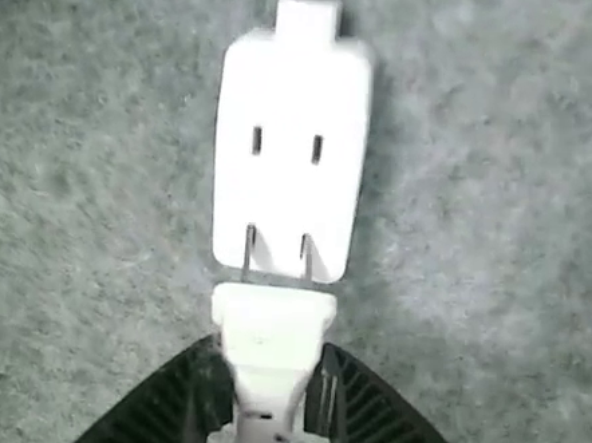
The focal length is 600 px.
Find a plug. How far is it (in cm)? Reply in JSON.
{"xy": [295, 94], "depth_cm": 11.5}
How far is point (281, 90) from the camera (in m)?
0.115
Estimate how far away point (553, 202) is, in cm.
13.2
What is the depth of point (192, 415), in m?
0.107
